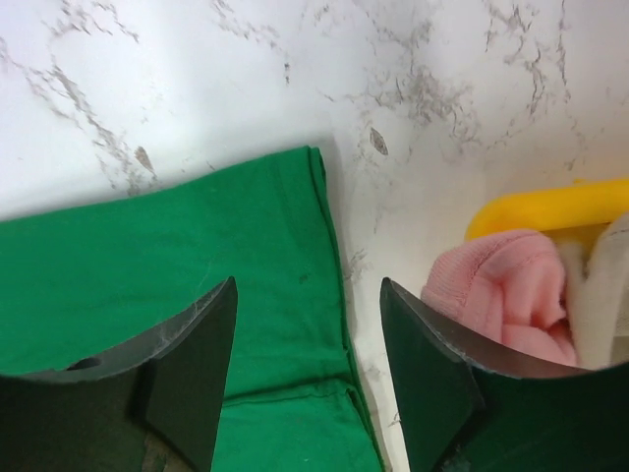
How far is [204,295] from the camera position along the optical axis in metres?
0.129

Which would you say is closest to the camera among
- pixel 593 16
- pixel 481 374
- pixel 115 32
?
pixel 481 374

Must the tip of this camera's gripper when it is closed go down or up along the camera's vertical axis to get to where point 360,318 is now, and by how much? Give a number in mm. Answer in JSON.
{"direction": "down", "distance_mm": 21}

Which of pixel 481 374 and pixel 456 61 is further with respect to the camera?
pixel 456 61

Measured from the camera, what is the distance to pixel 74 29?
8.11 inches

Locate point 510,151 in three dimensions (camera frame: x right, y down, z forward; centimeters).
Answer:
(8.7, -3.7, 16.8)

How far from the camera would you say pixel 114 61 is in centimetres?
20.4

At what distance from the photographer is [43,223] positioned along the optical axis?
9.15 inches

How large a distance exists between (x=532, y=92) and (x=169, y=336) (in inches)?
6.62

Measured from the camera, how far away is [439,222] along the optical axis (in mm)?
181

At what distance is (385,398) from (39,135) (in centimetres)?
24.9

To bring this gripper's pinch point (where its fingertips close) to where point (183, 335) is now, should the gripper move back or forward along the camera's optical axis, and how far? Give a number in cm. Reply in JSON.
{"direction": "back", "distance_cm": 5.7}

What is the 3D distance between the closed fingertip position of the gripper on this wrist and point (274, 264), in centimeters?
5.6

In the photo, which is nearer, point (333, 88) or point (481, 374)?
point (481, 374)

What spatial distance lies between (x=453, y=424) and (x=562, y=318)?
0.187 ft

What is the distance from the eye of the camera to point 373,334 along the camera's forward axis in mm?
200

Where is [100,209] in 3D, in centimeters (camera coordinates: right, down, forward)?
(-12.3, -1.6, 22.2)

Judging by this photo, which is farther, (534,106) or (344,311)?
(344,311)

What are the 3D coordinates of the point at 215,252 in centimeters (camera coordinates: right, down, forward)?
(-5.3, 0.8, 20.9)

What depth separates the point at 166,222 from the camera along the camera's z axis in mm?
213

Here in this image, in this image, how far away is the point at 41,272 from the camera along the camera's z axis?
24.0cm

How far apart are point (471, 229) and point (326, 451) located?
159 millimetres

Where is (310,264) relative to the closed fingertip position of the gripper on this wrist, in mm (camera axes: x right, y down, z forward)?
(1, -7, 48)

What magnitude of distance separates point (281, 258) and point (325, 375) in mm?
68

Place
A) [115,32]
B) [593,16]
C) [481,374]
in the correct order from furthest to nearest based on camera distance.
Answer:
[115,32] → [593,16] → [481,374]

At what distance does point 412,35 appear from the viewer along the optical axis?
0.168 meters
